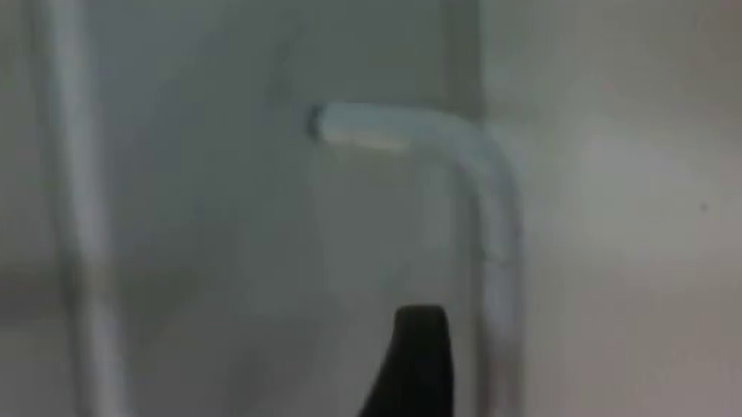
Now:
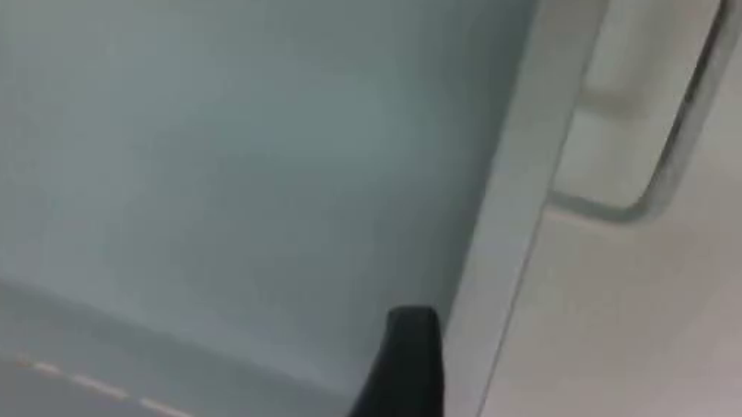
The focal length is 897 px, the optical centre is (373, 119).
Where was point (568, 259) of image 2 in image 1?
out of view
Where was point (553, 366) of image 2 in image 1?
out of view
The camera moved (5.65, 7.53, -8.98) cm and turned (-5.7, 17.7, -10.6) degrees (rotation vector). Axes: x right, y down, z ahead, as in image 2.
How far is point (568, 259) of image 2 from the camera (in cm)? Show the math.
Same point in image 1: out of view, so can't triangulate
Depth by eye ≈ 25.0 cm
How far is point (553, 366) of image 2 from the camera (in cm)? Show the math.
Same point in image 1: out of view, so can't triangulate
Depth by eye ≈ 26.0 cm
